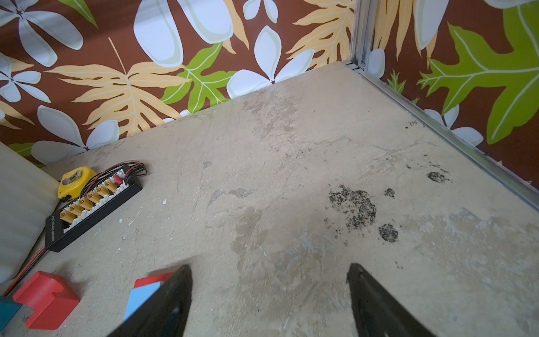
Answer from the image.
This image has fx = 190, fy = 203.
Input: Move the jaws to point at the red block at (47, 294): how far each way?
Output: To face the red block at (47, 294) head-on, the hand should translate 27.0 centimeters to the left and 14.7 centimeters down.
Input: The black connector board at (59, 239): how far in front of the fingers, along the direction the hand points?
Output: Along the gripper's pointing direction, the black connector board lies ahead of the fingertips by 14.5 centimeters.
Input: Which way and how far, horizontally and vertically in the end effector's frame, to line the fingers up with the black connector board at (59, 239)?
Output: Aligning the claw with the black connector board at (59, 239) in the gripper's own frame takes 30.6 centimeters to the left and 12.6 centimeters down.
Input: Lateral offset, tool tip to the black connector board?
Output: Compared with the fingertips, the black connector board sits off to the side by 30.6 centimeters to the left.
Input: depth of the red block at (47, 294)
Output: The camera is separated from the red block at (47, 294) by 23.2 centimeters.
